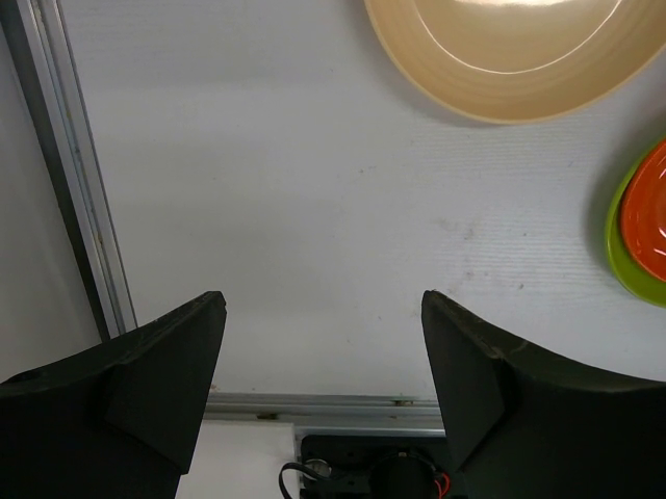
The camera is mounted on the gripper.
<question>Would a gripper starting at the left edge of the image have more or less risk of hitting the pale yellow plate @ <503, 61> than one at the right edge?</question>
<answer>less</answer>
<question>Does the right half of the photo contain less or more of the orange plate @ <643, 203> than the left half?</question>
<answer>more</answer>
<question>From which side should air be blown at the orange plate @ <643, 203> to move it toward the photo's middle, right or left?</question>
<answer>right</answer>
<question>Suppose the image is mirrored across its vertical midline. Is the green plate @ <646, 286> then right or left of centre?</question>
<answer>left</answer>
